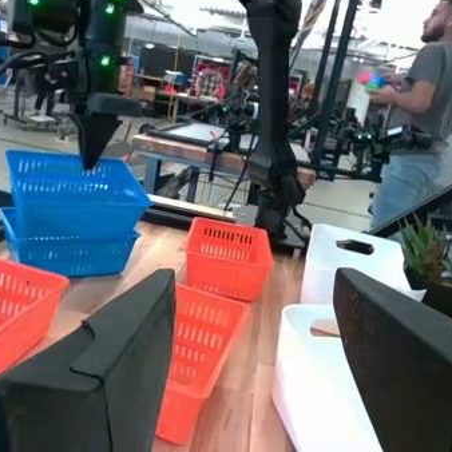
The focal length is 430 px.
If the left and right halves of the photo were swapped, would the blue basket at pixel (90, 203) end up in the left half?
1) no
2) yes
1
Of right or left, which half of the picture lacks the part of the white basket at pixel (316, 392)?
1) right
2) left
2
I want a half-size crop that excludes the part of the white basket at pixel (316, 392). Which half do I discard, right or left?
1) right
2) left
1
